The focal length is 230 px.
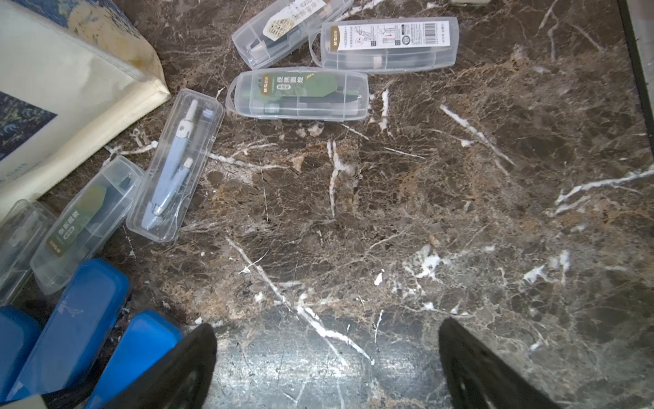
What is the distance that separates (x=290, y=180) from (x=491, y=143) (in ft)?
0.635

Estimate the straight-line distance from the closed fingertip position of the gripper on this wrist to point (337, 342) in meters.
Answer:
0.130

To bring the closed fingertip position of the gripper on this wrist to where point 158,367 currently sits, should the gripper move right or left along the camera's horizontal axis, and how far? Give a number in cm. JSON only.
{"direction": "left", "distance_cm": 5.2}

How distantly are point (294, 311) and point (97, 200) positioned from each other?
209 mm

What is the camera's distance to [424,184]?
8.48 inches

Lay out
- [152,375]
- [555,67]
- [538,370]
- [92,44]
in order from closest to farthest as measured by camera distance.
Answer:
[152,375] → [92,44] → [538,370] → [555,67]

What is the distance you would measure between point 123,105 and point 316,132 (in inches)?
7.25

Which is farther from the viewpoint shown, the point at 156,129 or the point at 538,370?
the point at 156,129

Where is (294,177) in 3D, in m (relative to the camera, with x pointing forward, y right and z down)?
(0.225, -0.031, -0.024)

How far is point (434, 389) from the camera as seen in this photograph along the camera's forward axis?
0.647 feet

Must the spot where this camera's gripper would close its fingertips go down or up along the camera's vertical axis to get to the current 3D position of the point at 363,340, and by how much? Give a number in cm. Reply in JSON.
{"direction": "down", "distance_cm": 6.4}

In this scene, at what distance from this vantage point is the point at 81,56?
168 millimetres

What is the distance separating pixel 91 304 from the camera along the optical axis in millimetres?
206

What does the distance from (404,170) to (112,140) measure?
0.303 metres

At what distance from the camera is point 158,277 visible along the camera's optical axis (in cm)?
22.3

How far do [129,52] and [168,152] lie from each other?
88mm

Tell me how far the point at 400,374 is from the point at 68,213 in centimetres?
33.4

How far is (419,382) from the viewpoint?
19.8 cm

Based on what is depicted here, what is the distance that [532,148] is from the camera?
0.212m

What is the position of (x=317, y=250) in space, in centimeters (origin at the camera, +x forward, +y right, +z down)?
(21.6, -0.7, 4.1)

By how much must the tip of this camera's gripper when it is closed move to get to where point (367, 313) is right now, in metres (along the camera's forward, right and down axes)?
(0.112, 0.037, 0.042)

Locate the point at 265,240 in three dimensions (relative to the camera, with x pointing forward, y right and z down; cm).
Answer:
(22.0, -5.8, 3.3)

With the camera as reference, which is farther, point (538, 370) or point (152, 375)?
point (538, 370)

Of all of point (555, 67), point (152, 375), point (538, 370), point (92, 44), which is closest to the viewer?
point (152, 375)

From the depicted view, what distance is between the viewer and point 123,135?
0.793ft

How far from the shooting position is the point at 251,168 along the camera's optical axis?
0.228 meters

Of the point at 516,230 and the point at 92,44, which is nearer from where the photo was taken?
the point at 92,44
